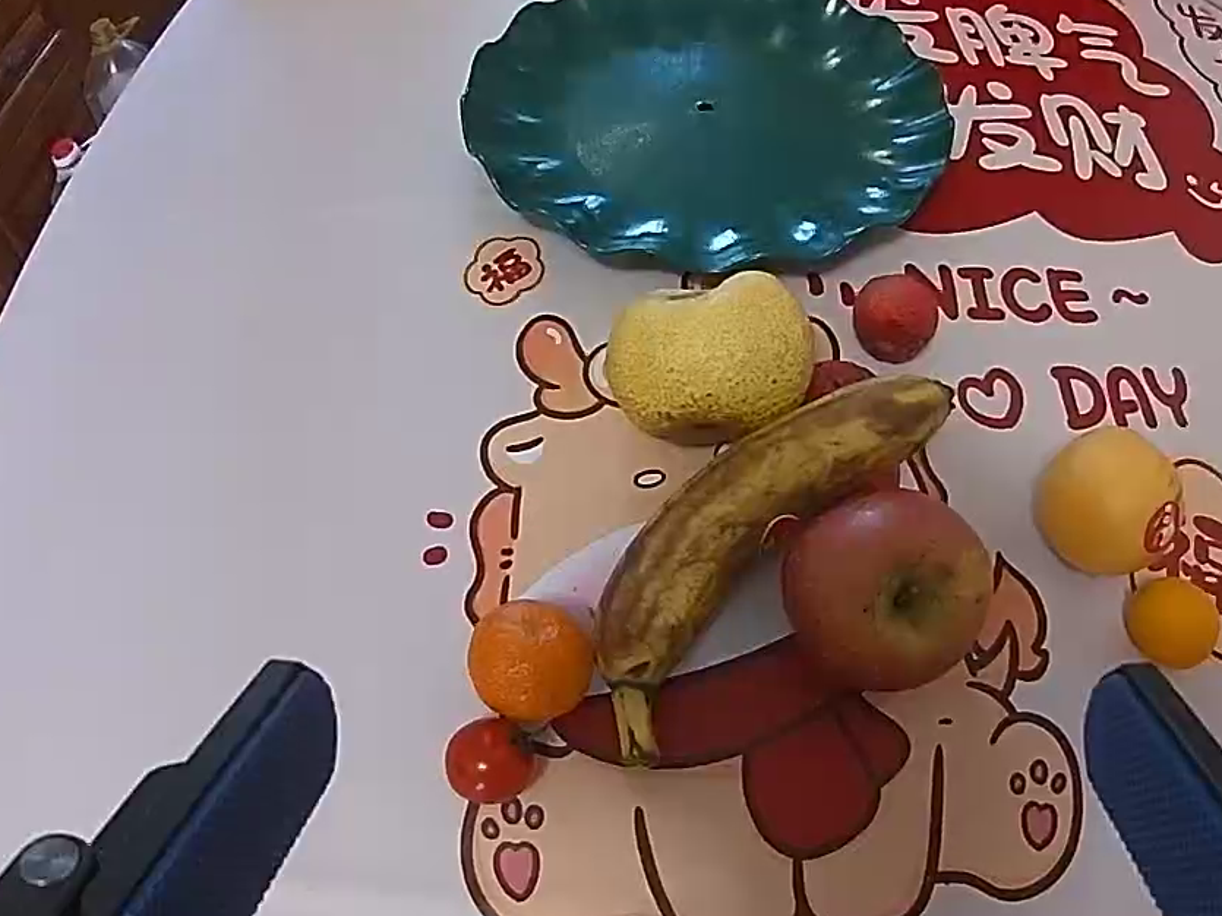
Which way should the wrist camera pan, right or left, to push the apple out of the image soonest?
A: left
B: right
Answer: A
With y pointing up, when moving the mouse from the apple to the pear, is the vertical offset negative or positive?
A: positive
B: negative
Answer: A
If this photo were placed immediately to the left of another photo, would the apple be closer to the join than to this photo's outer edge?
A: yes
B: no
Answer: A
